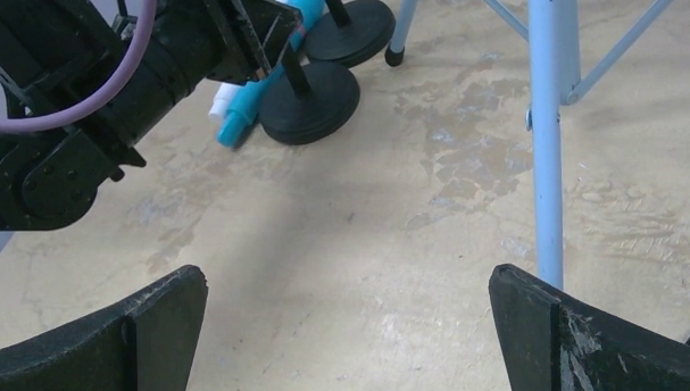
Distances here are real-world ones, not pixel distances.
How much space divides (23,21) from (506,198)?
0.33 meters

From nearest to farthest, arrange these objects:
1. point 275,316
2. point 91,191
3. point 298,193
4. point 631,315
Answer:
point 631,315 → point 91,191 → point 275,316 → point 298,193

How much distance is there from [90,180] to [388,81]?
0.996 ft

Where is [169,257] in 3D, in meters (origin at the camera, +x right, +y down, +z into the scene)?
(-0.172, 0.061, 0.485)

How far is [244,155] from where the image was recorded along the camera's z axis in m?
0.53

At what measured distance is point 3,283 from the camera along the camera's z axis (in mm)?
574

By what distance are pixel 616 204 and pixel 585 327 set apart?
0.28 meters

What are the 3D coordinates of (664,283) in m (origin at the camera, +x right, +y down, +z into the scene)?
(0.194, 0.053, 0.292)

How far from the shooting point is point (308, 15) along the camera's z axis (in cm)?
60.2

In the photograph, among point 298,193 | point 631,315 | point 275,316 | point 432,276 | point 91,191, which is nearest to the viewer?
point 631,315

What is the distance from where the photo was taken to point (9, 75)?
0.28 metres

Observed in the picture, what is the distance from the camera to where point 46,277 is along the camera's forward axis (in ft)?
1.79

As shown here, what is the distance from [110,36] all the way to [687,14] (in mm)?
441

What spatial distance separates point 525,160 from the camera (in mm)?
386

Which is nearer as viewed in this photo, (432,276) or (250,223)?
(432,276)

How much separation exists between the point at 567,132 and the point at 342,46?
26.7 centimetres

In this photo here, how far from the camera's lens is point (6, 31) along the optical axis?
27.7cm

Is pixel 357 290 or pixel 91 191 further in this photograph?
pixel 357 290

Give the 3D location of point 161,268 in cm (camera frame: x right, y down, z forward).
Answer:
(-17.8, 7.2, 47.9)

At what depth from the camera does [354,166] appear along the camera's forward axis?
0.46 m

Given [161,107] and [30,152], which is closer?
[30,152]

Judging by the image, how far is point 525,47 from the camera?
466mm

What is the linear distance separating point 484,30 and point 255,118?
26.1 cm
